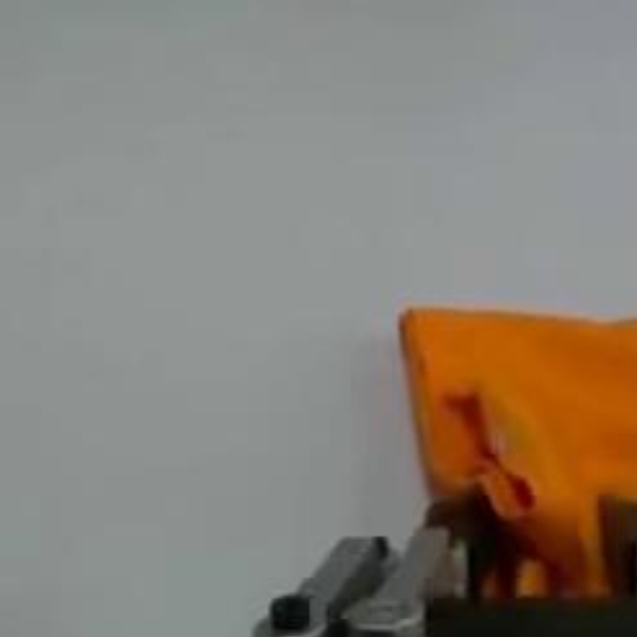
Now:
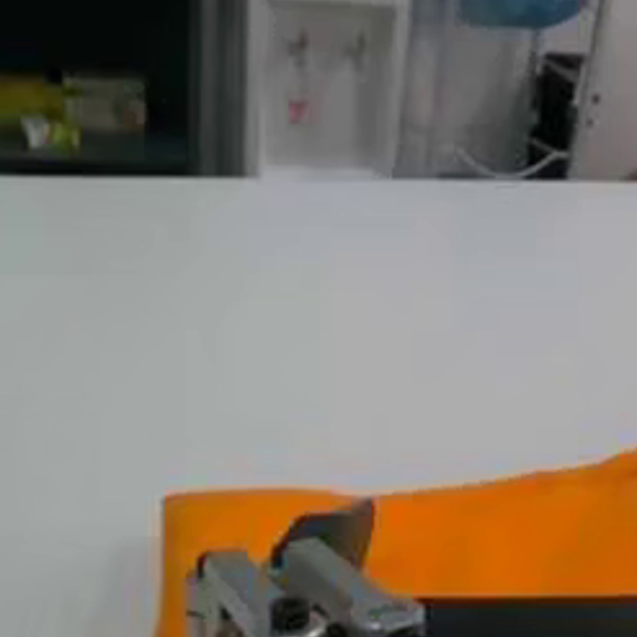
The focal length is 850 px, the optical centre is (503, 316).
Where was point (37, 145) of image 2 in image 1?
out of view
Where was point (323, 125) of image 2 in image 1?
out of view
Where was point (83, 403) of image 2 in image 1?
[477, 137]
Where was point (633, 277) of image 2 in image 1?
out of view
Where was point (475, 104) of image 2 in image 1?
out of view
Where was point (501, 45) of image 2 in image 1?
out of view
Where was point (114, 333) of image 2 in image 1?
[494, 86]
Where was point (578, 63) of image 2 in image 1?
out of view
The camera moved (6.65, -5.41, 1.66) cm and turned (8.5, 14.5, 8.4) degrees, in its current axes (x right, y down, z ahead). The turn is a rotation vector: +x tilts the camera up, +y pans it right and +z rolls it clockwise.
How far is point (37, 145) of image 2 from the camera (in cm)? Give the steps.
In image 1: out of view, so can't triangulate
Depth ≈ 150.5 cm
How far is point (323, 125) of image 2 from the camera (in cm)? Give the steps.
In image 1: out of view, so can't triangulate
Depth ≈ 163.5 cm
